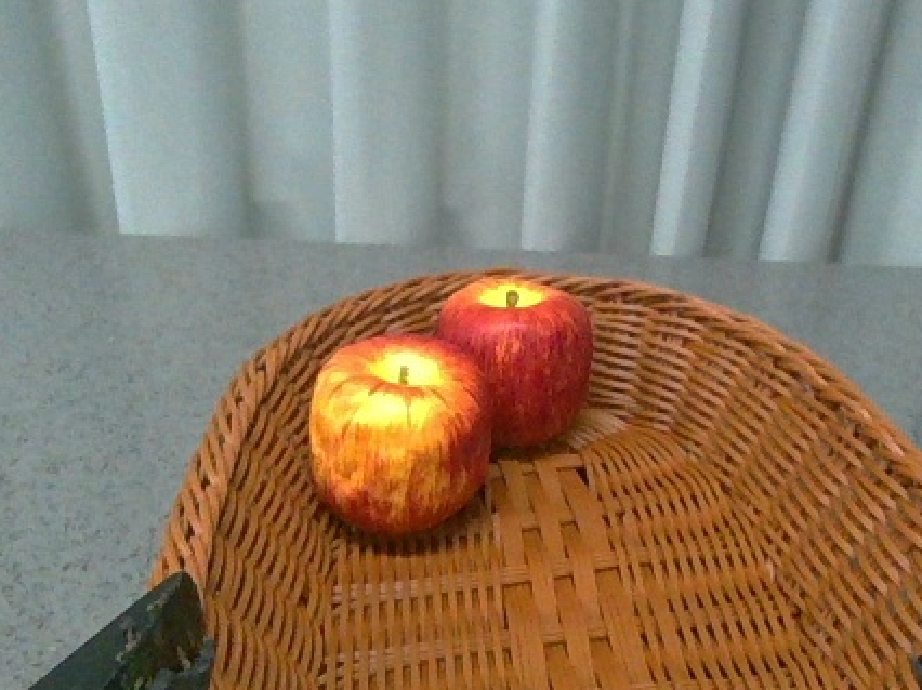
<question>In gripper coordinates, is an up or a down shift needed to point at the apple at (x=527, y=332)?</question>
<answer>In gripper coordinates, pointing straight at the apple at (x=527, y=332) requires the gripper to move down.</answer>
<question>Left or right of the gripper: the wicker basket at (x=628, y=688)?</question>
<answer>To reach the wicker basket at (x=628, y=688), the hand has to go right.</answer>
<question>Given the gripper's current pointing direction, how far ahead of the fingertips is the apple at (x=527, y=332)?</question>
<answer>In the gripper's forward direction, the gap from the tips to the apple at (x=527, y=332) measures 0.232 m.</answer>
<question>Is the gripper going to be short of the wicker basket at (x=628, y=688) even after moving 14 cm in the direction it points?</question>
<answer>No</answer>
